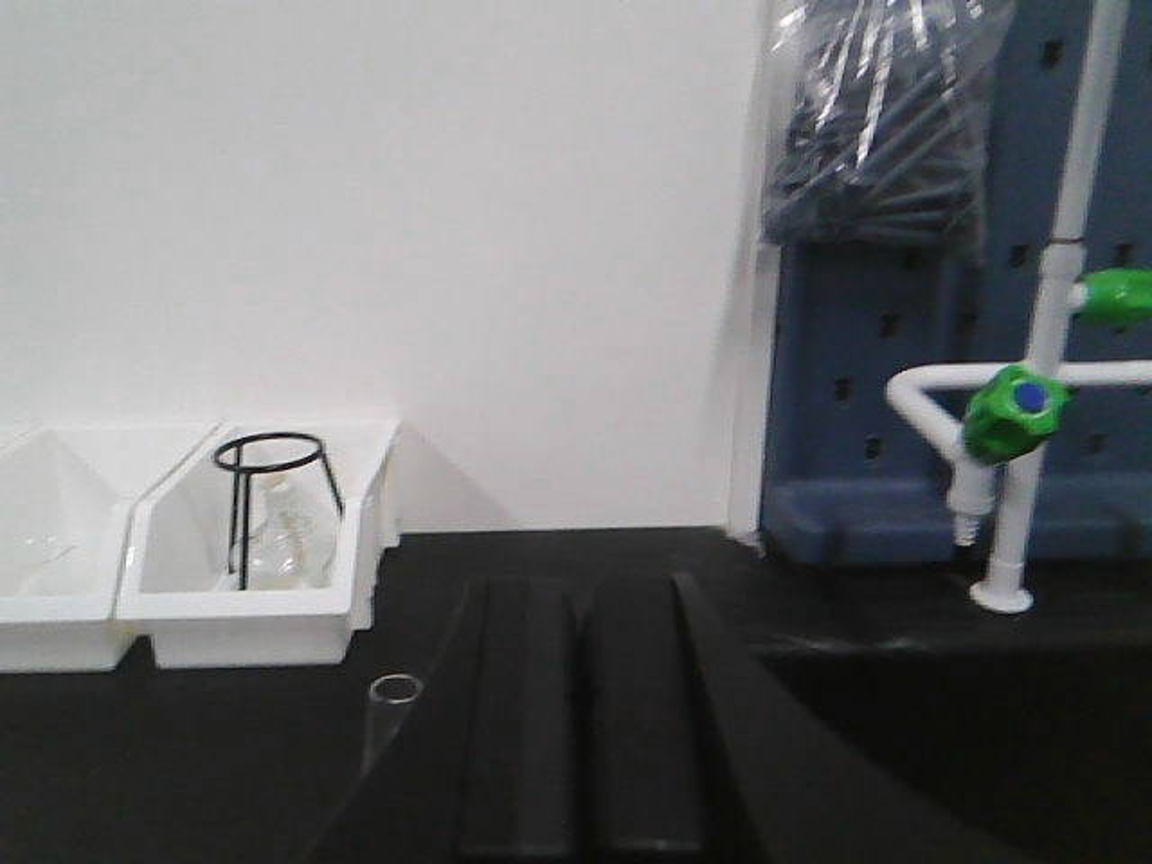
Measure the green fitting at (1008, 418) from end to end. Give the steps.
True size ≈ 5.8 cm
Opposite edges: (970, 454), (1051, 379)
Apparent size = √((1051 − 970)² + (454 − 379)²) = 110 px
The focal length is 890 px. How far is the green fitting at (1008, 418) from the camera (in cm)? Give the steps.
Depth = focal length × true size ÷ apparent size = 890 × 5.8 ÷ 110 = 46.9 cm
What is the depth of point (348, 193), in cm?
75.4
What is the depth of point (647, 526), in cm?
85.3
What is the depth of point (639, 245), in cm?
77.9
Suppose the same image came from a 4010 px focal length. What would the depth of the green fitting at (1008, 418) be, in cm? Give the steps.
Depth = focal length × true size ÷ apparent size = 4010 × 5.8 ÷ 110 = 211.4 cm
